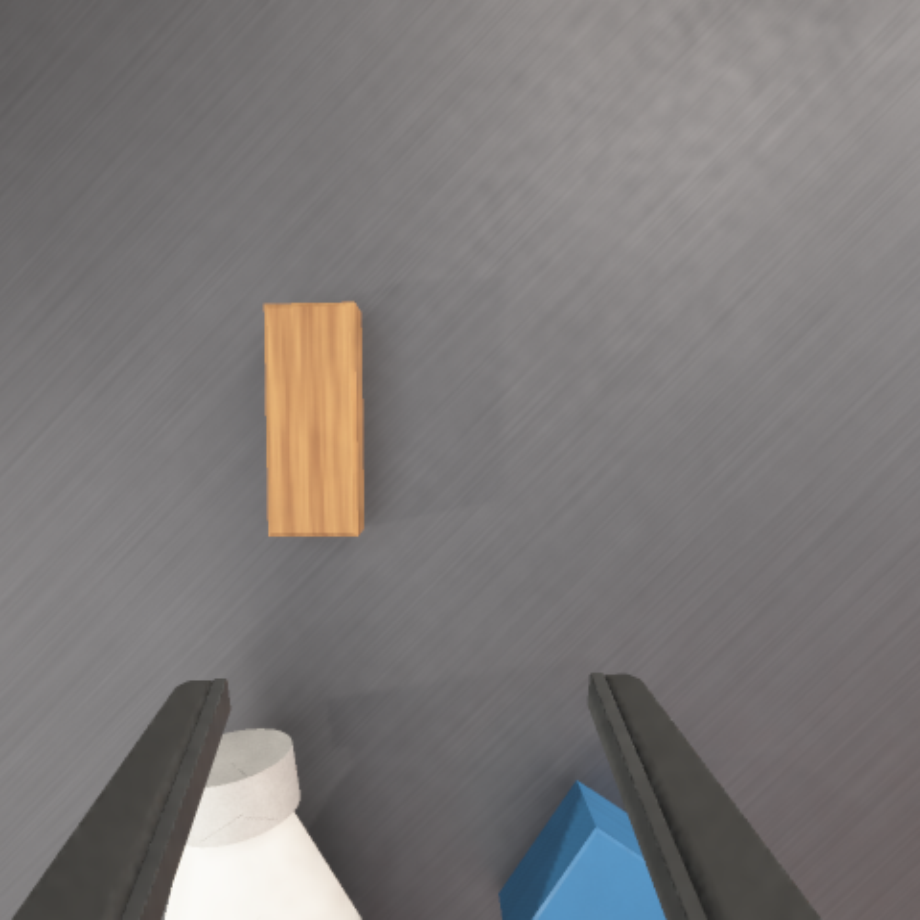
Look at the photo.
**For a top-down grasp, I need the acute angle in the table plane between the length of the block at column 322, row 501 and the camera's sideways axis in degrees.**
90

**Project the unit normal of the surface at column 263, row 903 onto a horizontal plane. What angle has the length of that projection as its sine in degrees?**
35

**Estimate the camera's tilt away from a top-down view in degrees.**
3

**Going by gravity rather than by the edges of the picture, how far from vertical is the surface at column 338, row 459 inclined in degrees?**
90

